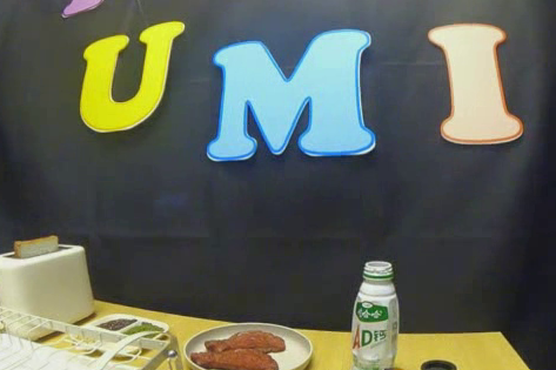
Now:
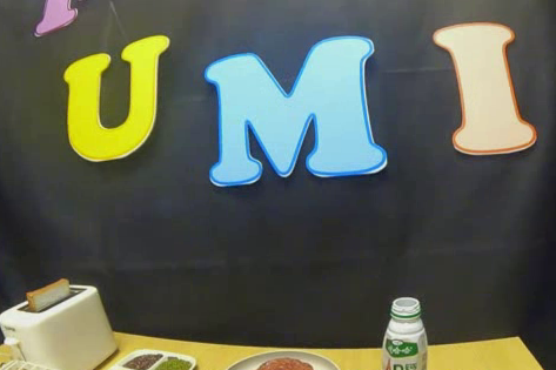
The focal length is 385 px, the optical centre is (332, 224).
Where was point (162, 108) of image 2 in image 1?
[171, 87]
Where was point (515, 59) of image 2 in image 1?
[505, 57]
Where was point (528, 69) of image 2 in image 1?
[518, 68]
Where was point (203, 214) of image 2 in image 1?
[197, 187]
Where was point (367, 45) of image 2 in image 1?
[364, 38]
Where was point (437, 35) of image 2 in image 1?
[432, 33]
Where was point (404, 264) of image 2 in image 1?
[387, 247]
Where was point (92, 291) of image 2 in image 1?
[78, 250]
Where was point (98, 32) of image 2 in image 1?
[120, 16]
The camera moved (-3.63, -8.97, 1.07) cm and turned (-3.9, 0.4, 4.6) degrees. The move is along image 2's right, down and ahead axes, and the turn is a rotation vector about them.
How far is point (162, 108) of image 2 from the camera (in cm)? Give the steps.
Same point in image 1: (171, 87)
Lens distortion: too large to triangulate
Depth: about 70.1 cm
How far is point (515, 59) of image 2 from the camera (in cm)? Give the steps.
Same point in image 1: (505, 57)
Lens distortion: too large to triangulate
Depth: about 60.0 cm
